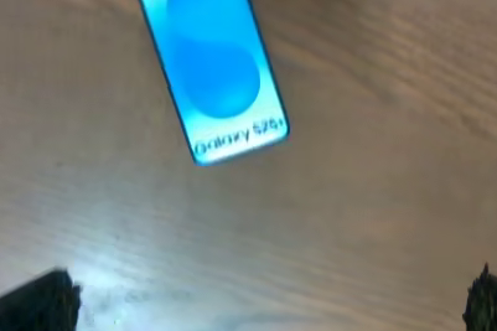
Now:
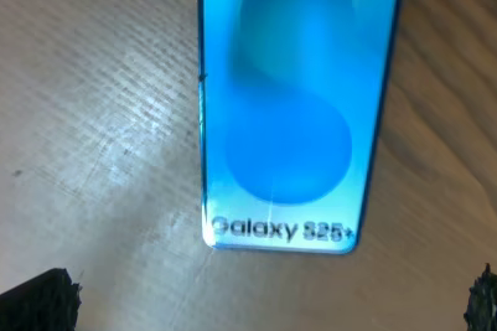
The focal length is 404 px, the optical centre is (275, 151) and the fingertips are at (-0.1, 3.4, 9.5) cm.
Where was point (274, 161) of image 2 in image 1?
[217, 90]
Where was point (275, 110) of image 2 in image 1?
[206, 58]
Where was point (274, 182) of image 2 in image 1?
[223, 103]
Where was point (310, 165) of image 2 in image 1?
[238, 84]
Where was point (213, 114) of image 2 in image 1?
[174, 74]
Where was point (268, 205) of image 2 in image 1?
[225, 120]
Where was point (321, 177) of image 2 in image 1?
[248, 89]
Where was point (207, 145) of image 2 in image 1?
[175, 97]
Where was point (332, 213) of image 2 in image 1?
[265, 111]
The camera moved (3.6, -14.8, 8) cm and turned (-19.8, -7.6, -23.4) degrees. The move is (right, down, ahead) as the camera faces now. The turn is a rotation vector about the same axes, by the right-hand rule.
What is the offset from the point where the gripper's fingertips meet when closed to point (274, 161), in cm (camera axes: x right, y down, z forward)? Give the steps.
Match in image 1: (217, 90)
Lens distortion: small
Without the rotation = (217, 90) rotated by (19.8, 7.6, 23.4) degrees = (329, -72)
Parallax in y = -72 - 161 = -233 px
Pixels from centre = -72 - 151 = -223 px
Depth = (focal length * move down - pixels from centre * move ahead) / parallax = (404 * (-14.8) - (-223) * 8) / (-233) = (-5979.2 - (-1784)) / (-233) = -4195.2 / (-233) = 18.0 cm
Right of the camera = (x - centre x) * depth / focal length = (274 - 275) * 18.0 / 404 = 0.0 cm
Down from the camera = (y - centre y) * depth / focal length = (161 - 151) * 18.0 / 404 = 0.4 cm
Offset = (right, down, depth) - fingertips = (0.0, 0.4, 18.0) - (-0.1, 3.4, 9.5) = (0.1, -3.0, 8.5) cm
Between the fingers? no
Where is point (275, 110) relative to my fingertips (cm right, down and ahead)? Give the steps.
Match in image 1: (206, 58)
Lens distortion: small
Without the rotation = (206, 58) rotated by (19.8, 7.6, 23.4) degrees = (333, -116)
Parallax in y = -116 - 110 = -226 px
Pixels from centre = -116 - 151 = -267 px
Depth = (focal length * move down - pixels from centre * move ahead) / parallax = (404 * (-14.8) - (-267) * 8) / (-226) = (-5979.2 - (-2136)) / (-226) = -3843.2 / (-226) = 17.0 cm
Right of the camera = (x - centre x) * depth / focal length = (275 - 275) * 17.0 / 404 = 0.0 cm
Down from the camera = (y - centre y) * depth / focal length = (110 - 151) * 17.0 / 404 = -1.7 cm
Offset = (right, down, depth) - fingertips = (0.0, -1.7, 17.0) - (-0.1, 3.4, 9.5) = (0.1, -5.1, 7.5) cm
Between the fingers? no
